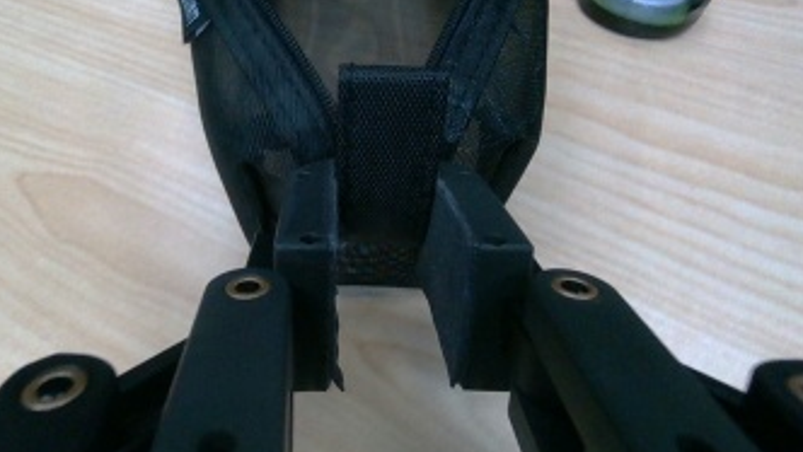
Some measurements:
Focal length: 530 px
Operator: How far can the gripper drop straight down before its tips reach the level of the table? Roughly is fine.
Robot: 2 inches.
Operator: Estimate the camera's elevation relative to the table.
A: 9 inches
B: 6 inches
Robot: B
